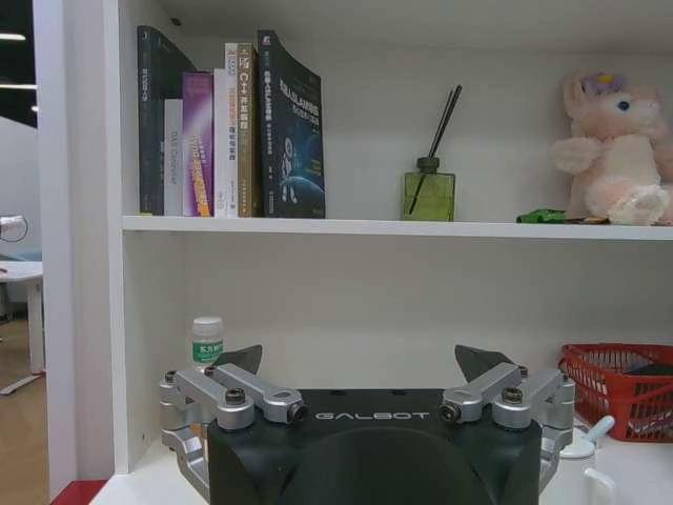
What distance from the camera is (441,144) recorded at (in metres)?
0.76

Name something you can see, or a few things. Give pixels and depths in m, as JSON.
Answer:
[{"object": "books", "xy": [226, 126], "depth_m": 0.568}]

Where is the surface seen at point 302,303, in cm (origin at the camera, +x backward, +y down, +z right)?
(-77.7, 8.4, -6.6)

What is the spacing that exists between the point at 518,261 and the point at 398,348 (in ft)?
0.93

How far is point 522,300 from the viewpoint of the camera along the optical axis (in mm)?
794

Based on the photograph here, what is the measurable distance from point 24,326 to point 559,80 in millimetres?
4643

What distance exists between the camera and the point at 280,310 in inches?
30.56

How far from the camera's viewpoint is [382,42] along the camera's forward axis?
0.73 m

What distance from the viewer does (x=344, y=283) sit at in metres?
0.78

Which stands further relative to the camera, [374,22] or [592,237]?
[374,22]

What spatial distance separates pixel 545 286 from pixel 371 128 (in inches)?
17.57

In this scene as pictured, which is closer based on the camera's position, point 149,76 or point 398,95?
point 149,76

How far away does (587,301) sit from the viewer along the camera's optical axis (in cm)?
80.0

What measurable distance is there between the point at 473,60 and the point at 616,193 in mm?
342

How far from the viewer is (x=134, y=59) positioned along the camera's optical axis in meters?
0.54

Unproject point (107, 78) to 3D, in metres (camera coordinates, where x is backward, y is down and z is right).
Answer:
(-0.505, -0.221, -0.282)

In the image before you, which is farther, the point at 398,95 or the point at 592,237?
the point at 398,95

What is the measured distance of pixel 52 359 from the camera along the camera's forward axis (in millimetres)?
607
